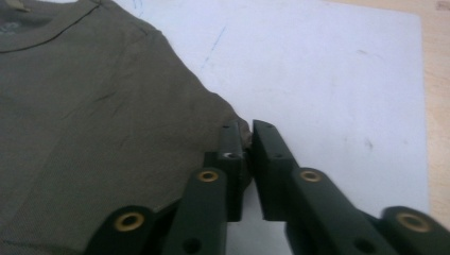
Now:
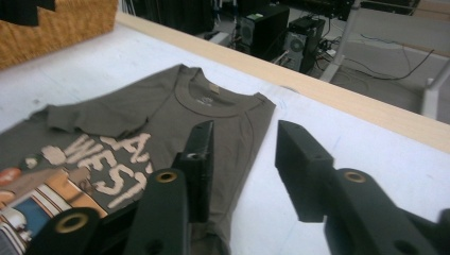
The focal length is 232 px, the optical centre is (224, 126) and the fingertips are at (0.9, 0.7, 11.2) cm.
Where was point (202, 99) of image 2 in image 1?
[1, 27]
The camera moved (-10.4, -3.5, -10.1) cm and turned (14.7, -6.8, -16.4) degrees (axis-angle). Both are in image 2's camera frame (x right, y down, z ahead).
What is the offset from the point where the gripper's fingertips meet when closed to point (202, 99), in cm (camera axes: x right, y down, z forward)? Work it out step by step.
Match in image 1: (1, 27)
Lens distortion: small
With the camera's turn undone = (1, 27) rotated by (-14.7, 6.8, 16.4) degrees = (87, 52)
Disparity in x = 87 - 202 = -115 px
Pixels from centre = 87 - 224 = -137 px
Depth = (focal length × move right - pixels from centre × move ahead) / disparity = (232 × (-10.4) - (-137) × (-10.1)) / (-115) = (-2412.8 - 1383.7) / (-115) = -3796.5 / (-115) = 33.0 cm
Right of the camera = (x - centre x) × depth / focal length = (202 - 224) × 33.0 / 232 = -3.1 cm
Down from the camera = (y - centre y) × depth / focal length = (99 - 126) × 33.0 / 232 = -3.8 cm
From the fingertips = (right, down, depth) - fingertips = (-3.1, -3.8, 33.0) - (0.9, 0.7, 11.2) = (-4.0, -4.5, 21.8) cm
Would closing now pinch that exact spot? no
